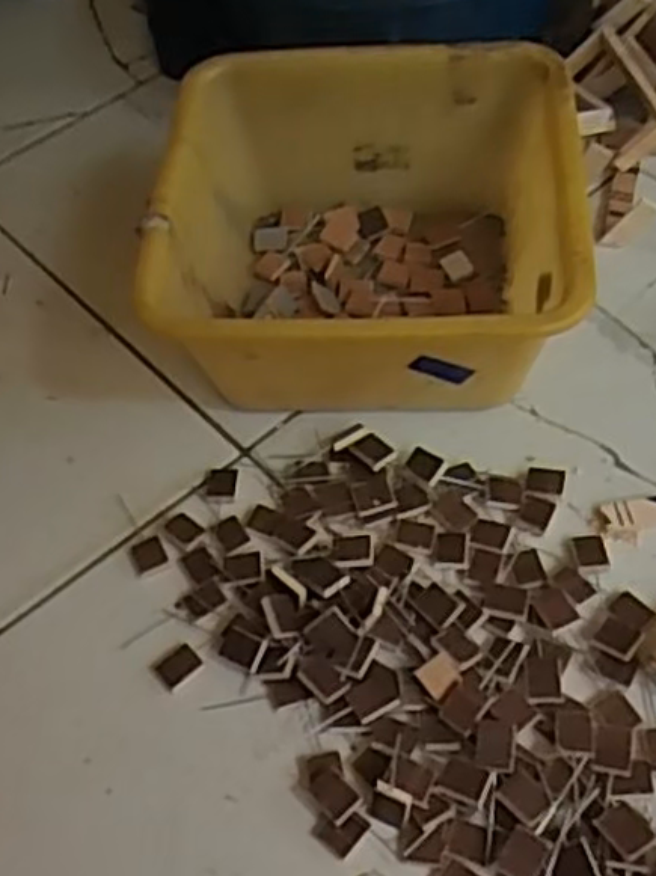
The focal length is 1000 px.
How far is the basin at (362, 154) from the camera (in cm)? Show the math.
Opposite edges: (139, 243), (595, 243)
True span ≈ 31.2 cm
Apparent span = 595 − 139 = 456 px
Depth = focal length × true span ÷ apparent span = 1000 × 31.2 ÷ 456 = 68.4 cm
